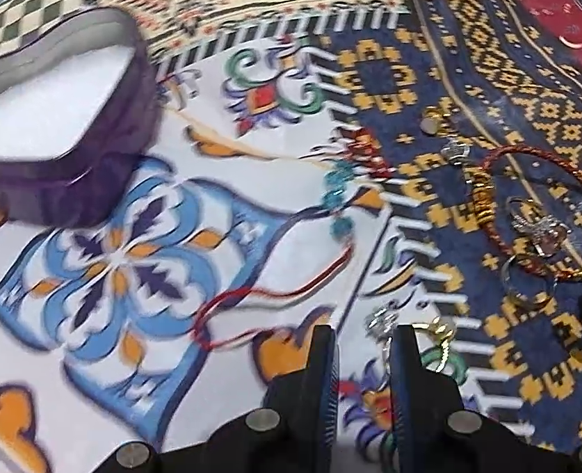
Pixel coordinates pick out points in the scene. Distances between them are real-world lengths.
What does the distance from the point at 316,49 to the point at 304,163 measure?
0.067 metres

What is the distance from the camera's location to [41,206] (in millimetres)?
134

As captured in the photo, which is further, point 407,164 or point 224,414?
point 407,164

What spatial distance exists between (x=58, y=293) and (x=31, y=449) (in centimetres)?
5.2

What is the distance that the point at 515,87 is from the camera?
18.8 centimetres

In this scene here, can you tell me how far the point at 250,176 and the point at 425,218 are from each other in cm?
6.6

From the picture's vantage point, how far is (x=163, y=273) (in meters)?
0.132

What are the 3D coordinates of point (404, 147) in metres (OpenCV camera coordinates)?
(0.049, -0.039, 0.180)

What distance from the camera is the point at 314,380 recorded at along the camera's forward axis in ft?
0.307

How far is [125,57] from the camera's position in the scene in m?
0.161

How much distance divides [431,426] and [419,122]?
15.0 cm

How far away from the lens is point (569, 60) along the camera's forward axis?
196mm

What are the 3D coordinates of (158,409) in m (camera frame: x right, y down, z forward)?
(-0.038, 0.047, 0.107)

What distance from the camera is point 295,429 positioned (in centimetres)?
8.0

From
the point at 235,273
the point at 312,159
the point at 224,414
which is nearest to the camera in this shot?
the point at 224,414

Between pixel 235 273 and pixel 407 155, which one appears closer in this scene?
pixel 235 273

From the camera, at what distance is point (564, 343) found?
125 millimetres

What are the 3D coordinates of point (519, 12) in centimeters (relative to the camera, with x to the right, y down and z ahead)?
(14.2, -14.7, 22.0)

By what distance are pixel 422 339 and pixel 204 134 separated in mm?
120

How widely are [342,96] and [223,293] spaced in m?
0.108

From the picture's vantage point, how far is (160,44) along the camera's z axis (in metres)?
0.193

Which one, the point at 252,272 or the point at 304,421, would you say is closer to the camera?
the point at 304,421

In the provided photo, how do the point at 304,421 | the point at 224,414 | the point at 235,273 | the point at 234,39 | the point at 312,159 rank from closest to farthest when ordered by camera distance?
the point at 304,421 < the point at 224,414 < the point at 235,273 < the point at 312,159 < the point at 234,39
